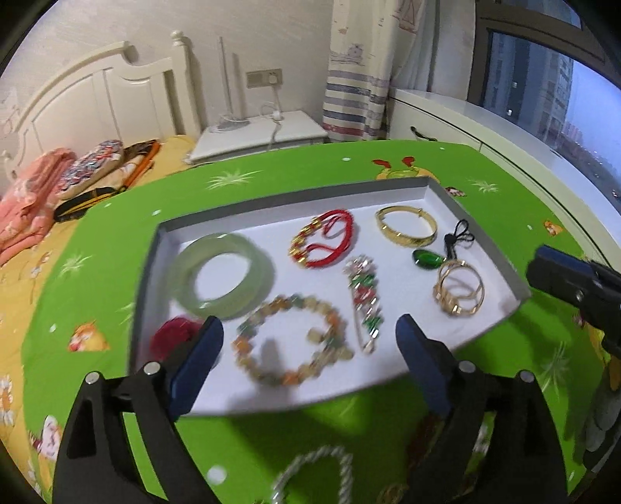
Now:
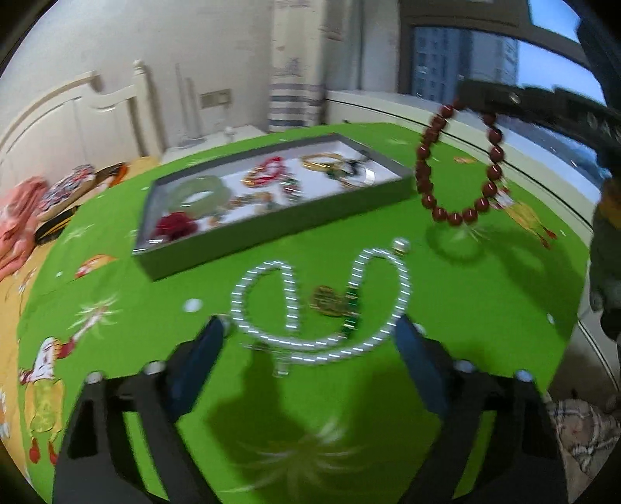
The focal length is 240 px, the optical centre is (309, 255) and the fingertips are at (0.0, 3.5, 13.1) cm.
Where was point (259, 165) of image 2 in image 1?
[317, 219]
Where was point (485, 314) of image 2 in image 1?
out of view
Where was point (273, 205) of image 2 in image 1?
[339, 343]
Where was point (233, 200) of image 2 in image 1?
[275, 302]
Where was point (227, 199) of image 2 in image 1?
[266, 296]
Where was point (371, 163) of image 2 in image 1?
[476, 249]
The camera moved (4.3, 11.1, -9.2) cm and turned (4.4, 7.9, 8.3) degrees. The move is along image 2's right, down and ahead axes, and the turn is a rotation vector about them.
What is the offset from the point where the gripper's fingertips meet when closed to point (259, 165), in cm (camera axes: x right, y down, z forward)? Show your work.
Match in image 1: (317, 219)
Lens distortion: too large to triangulate
Depth by eye ~ 31.0 cm
Right of the camera ~ -6.9 cm
Down from the camera ~ -12.4 cm
Offset = (right, down, depth) - fingertips = (-6.9, -12.4, 31.0) - (0.0, 3.5, 13.1) = (-6.9, -15.9, 17.9) cm
Between the fingers? no
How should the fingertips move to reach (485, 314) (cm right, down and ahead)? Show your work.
Match in image 1: out of view, so can't triangulate
Depth by eye ~ 14.5 cm
Right of the camera ~ 13.7 cm
Down from the camera ~ 4.6 cm
Offset = (right, down, depth) - fingertips = (13.7, 4.6, 14.5) - (0.0, 3.5, 13.1) = (13.7, 1.1, 1.4) cm
Between the fingers? no
